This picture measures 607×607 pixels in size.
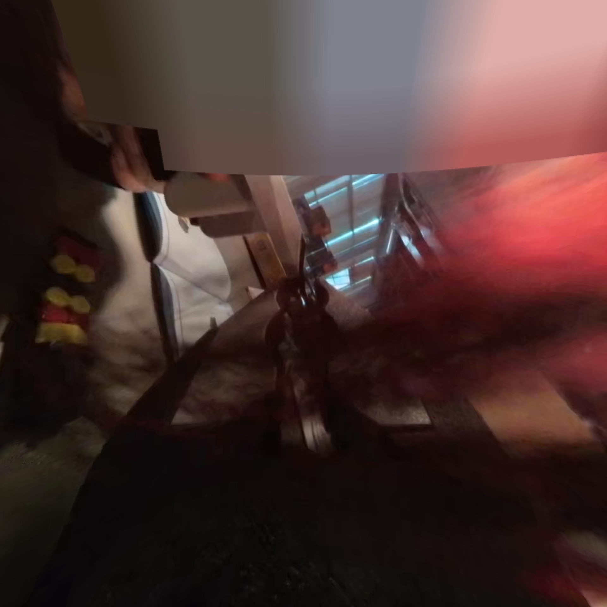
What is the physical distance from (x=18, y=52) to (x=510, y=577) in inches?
11.48

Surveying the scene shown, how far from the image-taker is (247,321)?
100 millimetres

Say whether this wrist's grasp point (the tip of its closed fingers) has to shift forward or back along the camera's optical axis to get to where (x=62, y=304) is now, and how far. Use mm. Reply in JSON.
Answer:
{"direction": "back", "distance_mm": 53}

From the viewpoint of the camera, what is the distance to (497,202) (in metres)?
2.707

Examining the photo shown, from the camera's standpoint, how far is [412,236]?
13.031ft

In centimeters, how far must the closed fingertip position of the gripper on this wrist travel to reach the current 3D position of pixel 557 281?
177.4

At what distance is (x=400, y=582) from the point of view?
1.52 inches

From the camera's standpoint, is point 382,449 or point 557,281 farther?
point 557,281

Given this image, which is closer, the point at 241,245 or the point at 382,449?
the point at 382,449

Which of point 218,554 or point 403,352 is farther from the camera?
point 403,352

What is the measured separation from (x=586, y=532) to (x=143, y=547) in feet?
2.043

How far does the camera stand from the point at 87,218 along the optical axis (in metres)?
0.144

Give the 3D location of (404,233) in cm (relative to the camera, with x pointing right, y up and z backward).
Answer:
(166.4, 115.4, -419.7)

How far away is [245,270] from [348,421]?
0.389m

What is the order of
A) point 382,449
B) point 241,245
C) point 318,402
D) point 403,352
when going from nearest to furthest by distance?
point 382,449, point 403,352, point 318,402, point 241,245

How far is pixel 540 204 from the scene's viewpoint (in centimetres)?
164.2

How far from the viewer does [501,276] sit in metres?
1.507

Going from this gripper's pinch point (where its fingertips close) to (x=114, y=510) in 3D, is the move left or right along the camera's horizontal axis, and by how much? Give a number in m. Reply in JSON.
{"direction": "left", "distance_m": 0.036}

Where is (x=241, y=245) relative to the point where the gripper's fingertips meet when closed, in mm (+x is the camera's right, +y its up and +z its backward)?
(-116, 96, -325)

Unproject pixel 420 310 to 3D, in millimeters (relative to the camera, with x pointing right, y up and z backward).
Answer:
(803, -49, -1750)

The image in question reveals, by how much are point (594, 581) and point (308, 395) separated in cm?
32.6

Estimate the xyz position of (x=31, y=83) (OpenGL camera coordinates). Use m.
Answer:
(-0.156, 0.126, -0.146)

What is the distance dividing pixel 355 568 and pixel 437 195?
364.4 cm

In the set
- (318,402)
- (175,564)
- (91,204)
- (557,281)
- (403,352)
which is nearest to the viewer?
(175,564)

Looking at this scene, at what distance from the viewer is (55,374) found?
86 millimetres

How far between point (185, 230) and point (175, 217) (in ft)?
0.044

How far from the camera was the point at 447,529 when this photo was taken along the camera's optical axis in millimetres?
44
